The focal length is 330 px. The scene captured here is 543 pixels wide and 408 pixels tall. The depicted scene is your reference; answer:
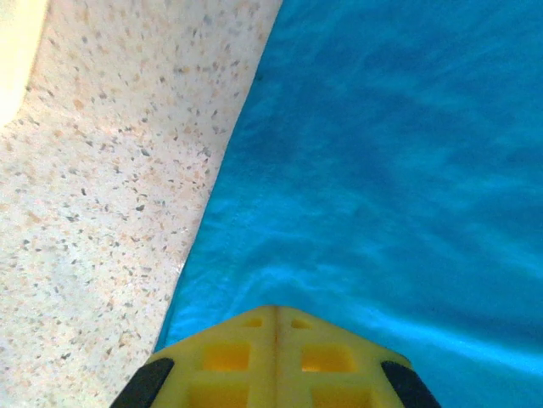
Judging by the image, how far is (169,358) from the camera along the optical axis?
2.51 inches

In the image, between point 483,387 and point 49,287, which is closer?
point 483,387

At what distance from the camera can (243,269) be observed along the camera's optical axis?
0.151 meters

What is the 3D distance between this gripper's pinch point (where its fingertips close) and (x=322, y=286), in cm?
5.8

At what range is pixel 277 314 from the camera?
0.083 m

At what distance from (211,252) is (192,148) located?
0.155ft

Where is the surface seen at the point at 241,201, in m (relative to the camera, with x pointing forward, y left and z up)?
(0.144, 0.013, 0.001)

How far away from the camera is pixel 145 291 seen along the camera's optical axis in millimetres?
162

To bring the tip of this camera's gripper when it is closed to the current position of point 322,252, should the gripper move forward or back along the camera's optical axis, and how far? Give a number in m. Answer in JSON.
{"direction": "forward", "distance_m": 0.051}

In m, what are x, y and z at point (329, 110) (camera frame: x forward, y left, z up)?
(0.130, -0.023, 0.037)

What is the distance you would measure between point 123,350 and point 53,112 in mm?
122

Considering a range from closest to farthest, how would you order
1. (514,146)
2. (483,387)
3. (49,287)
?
(514,146), (483,387), (49,287)

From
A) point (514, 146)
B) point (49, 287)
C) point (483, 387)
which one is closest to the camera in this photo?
point (514, 146)

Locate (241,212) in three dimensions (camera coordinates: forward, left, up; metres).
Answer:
(0.145, 0.013, -0.004)

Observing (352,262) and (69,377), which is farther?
(69,377)

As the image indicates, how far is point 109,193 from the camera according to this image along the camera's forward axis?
153 millimetres

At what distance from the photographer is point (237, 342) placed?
0.070m

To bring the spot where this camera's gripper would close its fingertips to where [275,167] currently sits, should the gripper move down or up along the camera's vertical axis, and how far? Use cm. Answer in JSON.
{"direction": "up", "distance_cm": 4.9}

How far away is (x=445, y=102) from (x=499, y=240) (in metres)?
0.060

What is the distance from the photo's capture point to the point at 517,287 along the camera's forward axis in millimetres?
136

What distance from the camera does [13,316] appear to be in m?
0.175

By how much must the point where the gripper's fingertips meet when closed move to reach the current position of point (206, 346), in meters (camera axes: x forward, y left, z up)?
(-0.024, 0.015, 0.004)

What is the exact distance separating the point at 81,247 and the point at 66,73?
0.080m

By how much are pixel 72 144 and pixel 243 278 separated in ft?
0.326

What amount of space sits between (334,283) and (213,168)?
0.240 ft

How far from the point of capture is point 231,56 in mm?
133

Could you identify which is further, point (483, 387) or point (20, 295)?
point (20, 295)
